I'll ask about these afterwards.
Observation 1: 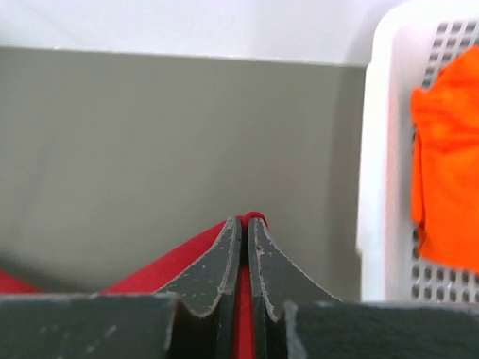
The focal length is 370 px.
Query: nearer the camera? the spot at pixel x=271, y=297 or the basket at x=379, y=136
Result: The spot at pixel x=271, y=297
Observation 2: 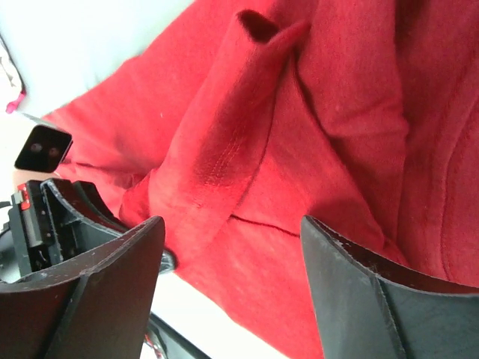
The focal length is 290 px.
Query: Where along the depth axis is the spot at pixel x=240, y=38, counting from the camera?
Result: 11.1 cm
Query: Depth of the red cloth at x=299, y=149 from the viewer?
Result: 13.4 cm
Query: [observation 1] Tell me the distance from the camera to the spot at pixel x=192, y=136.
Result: 40.4 cm
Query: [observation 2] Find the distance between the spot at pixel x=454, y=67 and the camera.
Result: 9.2 cm
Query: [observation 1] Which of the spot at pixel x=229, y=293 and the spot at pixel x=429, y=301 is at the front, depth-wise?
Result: The spot at pixel x=229, y=293
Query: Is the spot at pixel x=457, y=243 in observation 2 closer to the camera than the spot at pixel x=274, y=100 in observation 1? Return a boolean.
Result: True
